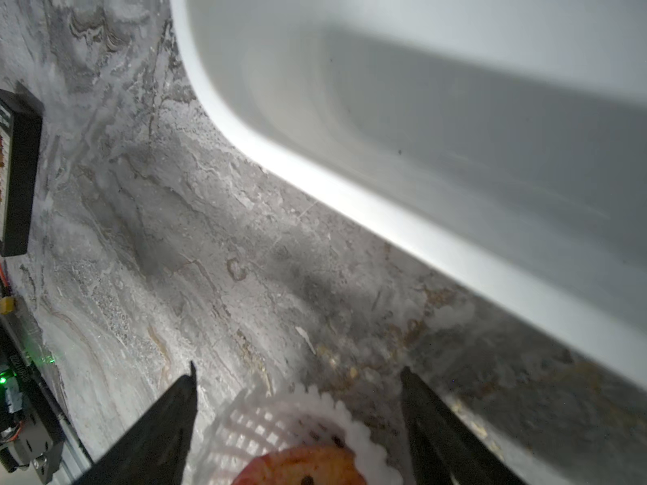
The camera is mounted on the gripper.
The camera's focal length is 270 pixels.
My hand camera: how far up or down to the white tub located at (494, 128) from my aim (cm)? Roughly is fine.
up 8 centimetres
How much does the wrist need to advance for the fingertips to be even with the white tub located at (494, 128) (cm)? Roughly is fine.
about 3 centimetres
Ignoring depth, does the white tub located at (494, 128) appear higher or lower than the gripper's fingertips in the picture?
higher
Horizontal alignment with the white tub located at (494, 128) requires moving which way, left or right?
right
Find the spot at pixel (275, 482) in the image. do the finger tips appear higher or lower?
higher
